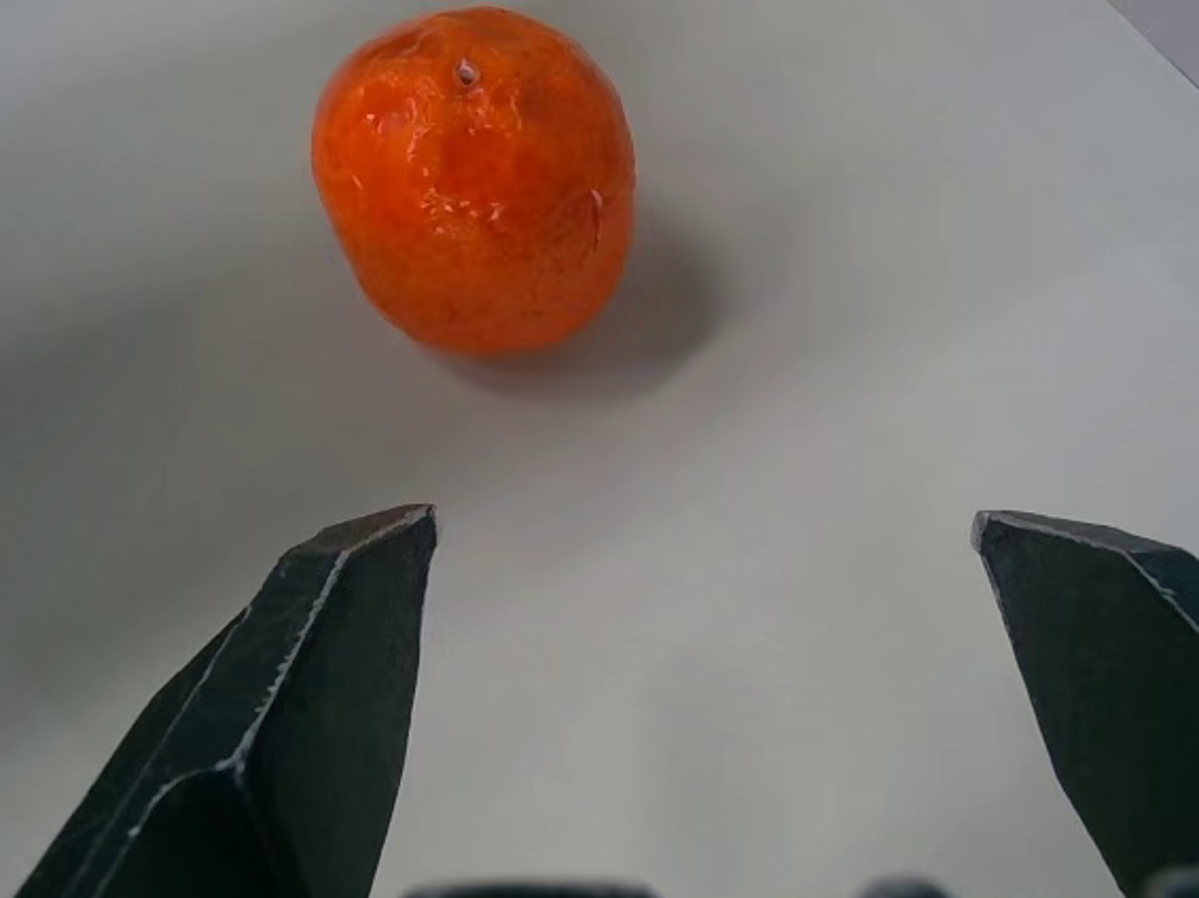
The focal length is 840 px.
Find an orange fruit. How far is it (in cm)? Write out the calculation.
Position in the image: (477, 176)
Opposite edges: (419, 20), (550, 347)
Size in the image = √((550 − 419)² + (347 − 20)²) = 352 px
True size ≈ 6.8 cm
Distance from the camera = focal length × true size / size in the image = 840 × 6.8 / 352 = 16.2 cm
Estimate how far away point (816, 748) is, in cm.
17.6
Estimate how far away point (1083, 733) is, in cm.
8.0
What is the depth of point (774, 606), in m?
0.190
